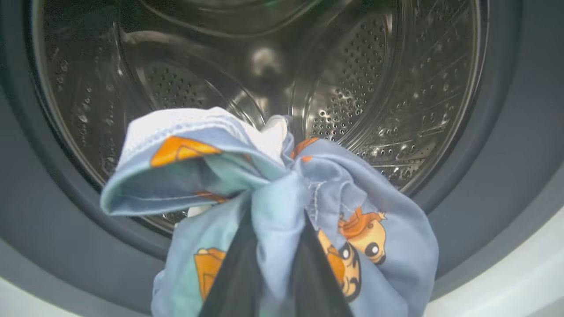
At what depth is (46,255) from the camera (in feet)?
0.38

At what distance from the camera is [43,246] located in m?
0.12

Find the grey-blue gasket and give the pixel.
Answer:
(507, 176)
